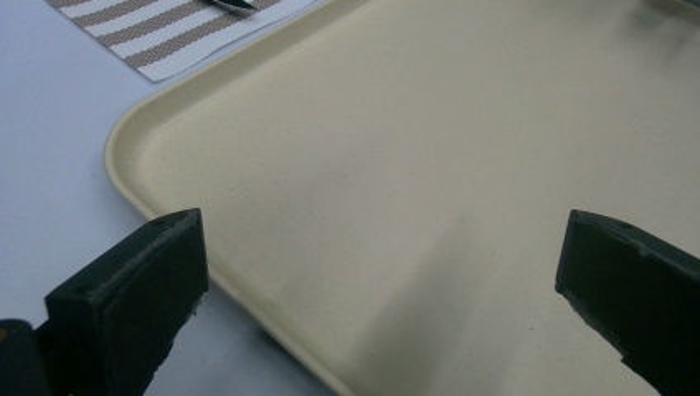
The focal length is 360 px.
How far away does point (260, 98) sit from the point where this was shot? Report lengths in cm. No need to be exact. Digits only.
18
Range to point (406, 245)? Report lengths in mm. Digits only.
146
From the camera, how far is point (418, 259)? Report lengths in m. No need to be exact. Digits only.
0.14
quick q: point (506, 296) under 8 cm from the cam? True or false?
False
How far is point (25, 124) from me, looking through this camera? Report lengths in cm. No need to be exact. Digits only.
15
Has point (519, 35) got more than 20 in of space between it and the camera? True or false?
False
